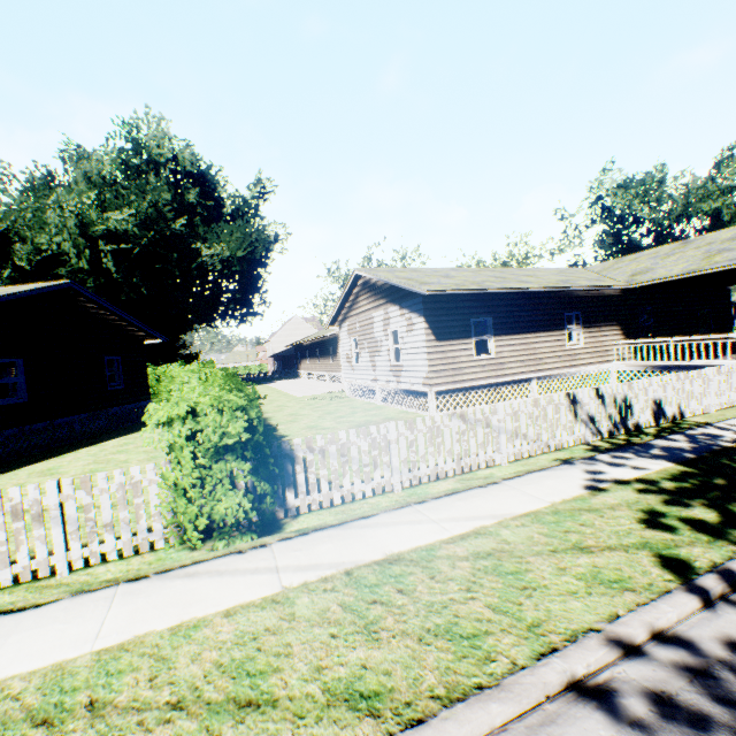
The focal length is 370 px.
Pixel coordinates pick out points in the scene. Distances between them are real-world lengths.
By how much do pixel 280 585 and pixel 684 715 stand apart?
3523mm

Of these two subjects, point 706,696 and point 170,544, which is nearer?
point 706,696

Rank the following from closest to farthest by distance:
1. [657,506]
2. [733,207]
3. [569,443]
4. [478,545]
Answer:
1. [478,545]
2. [657,506]
3. [569,443]
4. [733,207]

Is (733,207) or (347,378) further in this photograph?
(733,207)

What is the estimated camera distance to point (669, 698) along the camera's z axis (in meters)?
2.59

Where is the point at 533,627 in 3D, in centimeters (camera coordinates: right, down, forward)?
(143, 225, 319)

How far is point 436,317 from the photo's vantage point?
541 inches

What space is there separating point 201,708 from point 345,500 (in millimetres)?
3771

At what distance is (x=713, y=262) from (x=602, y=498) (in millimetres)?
13521

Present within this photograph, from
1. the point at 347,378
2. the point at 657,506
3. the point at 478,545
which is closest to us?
the point at 478,545

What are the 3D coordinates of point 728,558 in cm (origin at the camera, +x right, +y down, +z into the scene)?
(379, 200, 387)

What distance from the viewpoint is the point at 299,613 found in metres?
3.63

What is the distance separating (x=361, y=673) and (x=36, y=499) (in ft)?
15.5

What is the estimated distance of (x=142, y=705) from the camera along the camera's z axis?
2.79 meters

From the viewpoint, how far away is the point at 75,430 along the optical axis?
15633mm

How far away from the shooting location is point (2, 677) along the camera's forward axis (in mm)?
3180

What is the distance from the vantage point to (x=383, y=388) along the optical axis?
17797mm

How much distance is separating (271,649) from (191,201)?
44.7m

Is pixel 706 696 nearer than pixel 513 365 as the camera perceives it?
Yes

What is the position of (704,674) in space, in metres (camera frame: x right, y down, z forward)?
(2.51, 2.29, 2.74)

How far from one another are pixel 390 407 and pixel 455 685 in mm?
14243

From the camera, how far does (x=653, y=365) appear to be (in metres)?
15.8

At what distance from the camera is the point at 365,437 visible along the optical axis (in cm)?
651
